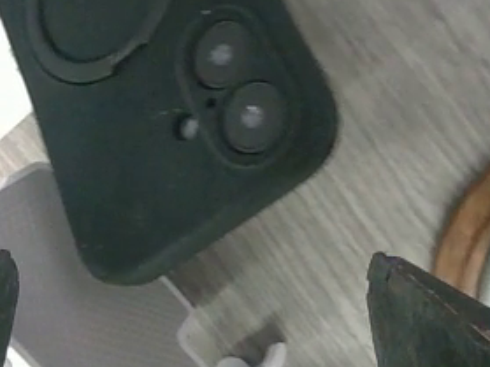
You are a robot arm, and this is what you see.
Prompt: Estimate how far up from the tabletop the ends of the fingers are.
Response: I'd estimate 5.1 cm.

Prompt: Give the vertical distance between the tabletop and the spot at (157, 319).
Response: It's 1.8 cm up.

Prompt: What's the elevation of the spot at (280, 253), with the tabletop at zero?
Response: Its height is 0.0 cm.

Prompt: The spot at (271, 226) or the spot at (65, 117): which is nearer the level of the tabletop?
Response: It's the spot at (271, 226).

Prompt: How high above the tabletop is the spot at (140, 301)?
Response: Its height is 1.9 cm.

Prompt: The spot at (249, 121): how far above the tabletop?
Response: Its height is 3.6 cm.

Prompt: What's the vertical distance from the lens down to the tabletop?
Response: It's 17.7 cm up.

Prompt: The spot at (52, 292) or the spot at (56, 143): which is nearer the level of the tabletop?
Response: It's the spot at (56, 143).

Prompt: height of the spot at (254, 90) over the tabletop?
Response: Its height is 3.4 cm.

